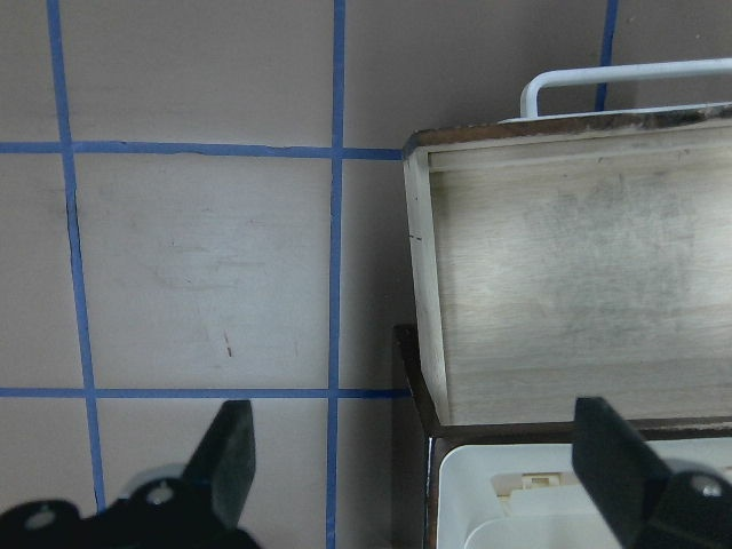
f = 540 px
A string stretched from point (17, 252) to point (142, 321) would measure 13 cm.
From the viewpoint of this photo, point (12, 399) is 52 cm away.
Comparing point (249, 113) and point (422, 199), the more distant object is point (249, 113).
